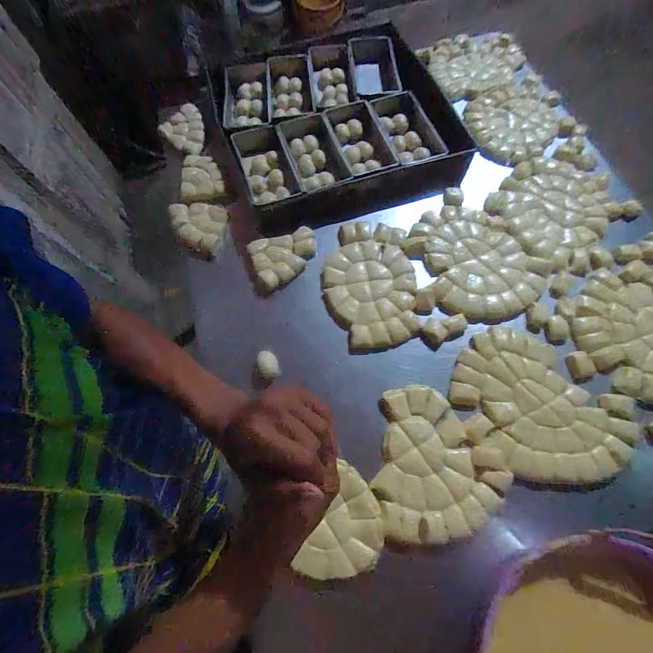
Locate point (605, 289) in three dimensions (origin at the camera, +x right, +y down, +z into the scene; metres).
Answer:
(0.477, -0.064, 0.589)

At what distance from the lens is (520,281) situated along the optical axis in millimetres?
603

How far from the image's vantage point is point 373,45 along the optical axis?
768 millimetres

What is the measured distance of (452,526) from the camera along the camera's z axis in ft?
1.53

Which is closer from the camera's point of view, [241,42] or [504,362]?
[504,362]

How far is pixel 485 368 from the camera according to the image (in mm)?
551

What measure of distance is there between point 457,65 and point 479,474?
872 millimetres

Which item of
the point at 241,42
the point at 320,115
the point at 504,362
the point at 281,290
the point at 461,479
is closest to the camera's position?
the point at 461,479

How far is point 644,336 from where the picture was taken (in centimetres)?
55.4

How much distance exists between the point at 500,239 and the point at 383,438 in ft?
1.37

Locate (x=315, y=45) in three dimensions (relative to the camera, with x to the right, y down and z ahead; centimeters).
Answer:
(-2.4, -60.6, 74.2)

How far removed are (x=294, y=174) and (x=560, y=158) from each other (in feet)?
1.75

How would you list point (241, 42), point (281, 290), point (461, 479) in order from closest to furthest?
point (461, 479) → point (281, 290) → point (241, 42)

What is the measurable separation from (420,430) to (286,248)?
0.39m

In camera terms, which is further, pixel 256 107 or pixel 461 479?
pixel 256 107

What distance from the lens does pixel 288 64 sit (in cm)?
78.7

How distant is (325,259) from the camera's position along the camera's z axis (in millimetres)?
637

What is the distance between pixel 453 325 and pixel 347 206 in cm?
29.8

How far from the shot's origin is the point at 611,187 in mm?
665

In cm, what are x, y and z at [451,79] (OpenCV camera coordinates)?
(27.8, -55.2, 76.8)

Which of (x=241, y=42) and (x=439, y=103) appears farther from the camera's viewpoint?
(x=241, y=42)

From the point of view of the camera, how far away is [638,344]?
1.804 feet

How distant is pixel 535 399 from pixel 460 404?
0.368 ft
